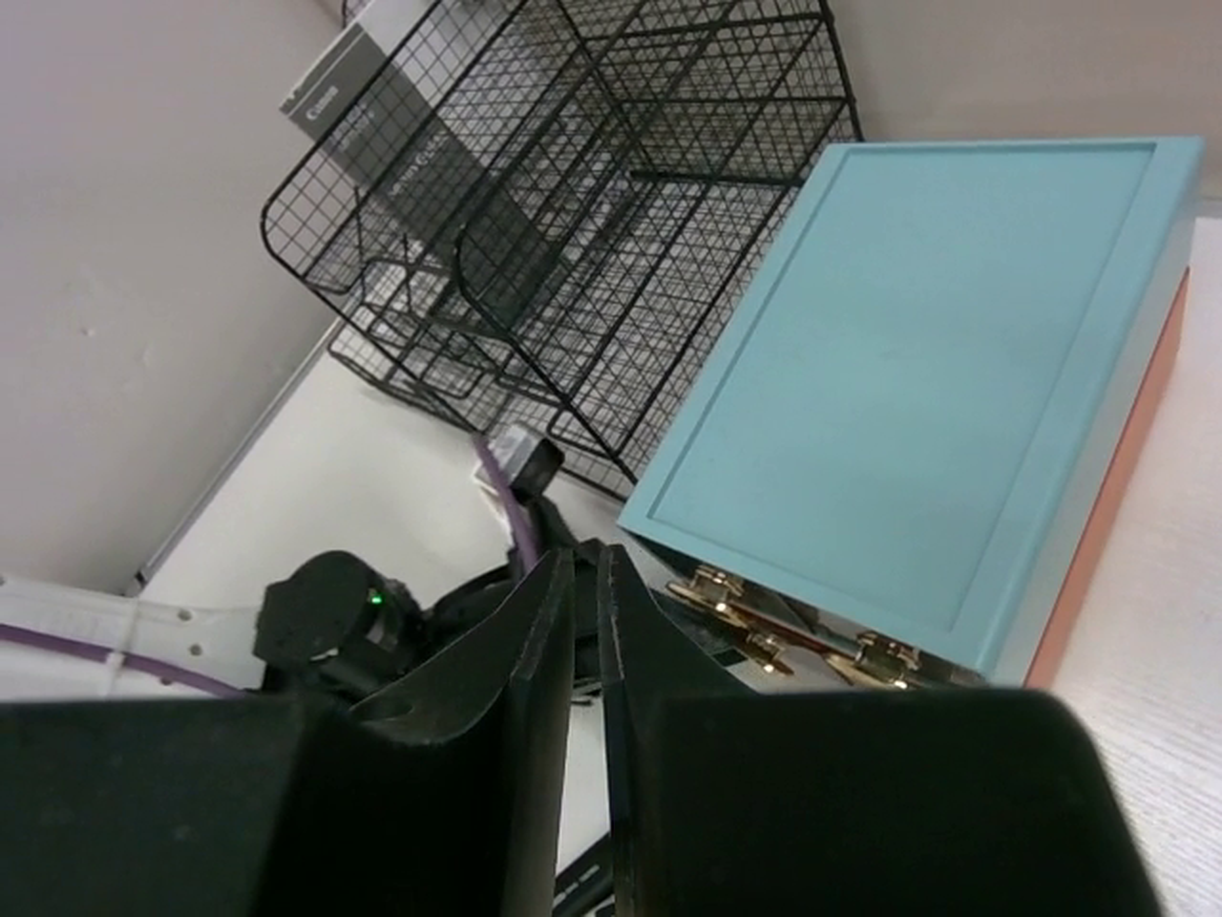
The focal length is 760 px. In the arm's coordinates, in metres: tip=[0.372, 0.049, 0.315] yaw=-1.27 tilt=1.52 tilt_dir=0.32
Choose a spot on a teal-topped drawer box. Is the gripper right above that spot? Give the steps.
Teal-topped drawer box: pixel (892, 438)
Going straight down, the gripper lands at: (799, 750)
Offset right in the image ≈ 0.056 m
Offset up in the image ≈ 0.108 m
Image right, in the arm's axes = (cos(yaw), sin(yaw)) = (cos(-1.27), sin(-1.27)) = (0.296, -0.955)
Image up, in the arm's axes = (-sin(yaw), cos(yaw)) = (0.955, 0.296)
Move = offset right × image right + offset up × image up = 0.056 × (0.296, -0.955) + 0.108 × (0.955, 0.296) = (0.120, -0.022) m
Target = tip + move = (0.372, 0.049) + (0.120, -0.022) = (0.492, 0.027) m
Distance to move = √(0.120² + (-0.022)²) = 0.122 m
Lined up (within 0.02 m)? 0.122 ≥ 0.02, so no
